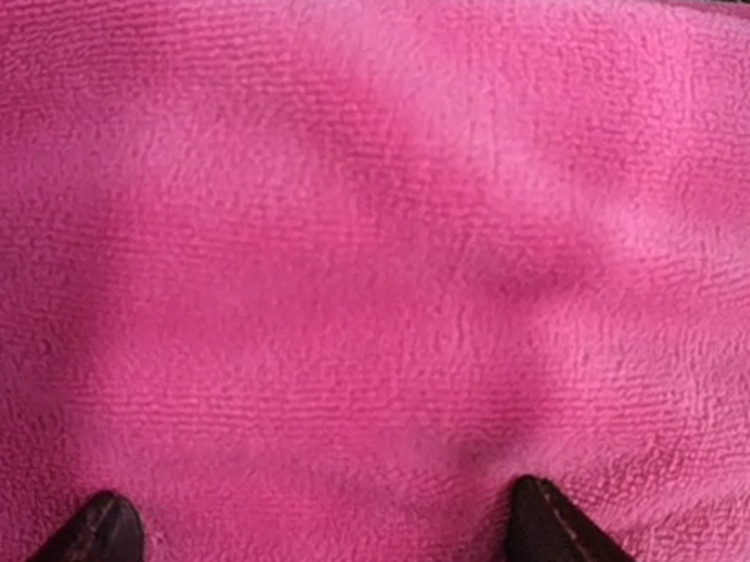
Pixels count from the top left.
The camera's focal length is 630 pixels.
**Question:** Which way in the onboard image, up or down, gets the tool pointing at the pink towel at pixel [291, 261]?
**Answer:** Up.

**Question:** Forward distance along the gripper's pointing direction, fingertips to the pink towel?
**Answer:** 13 mm.

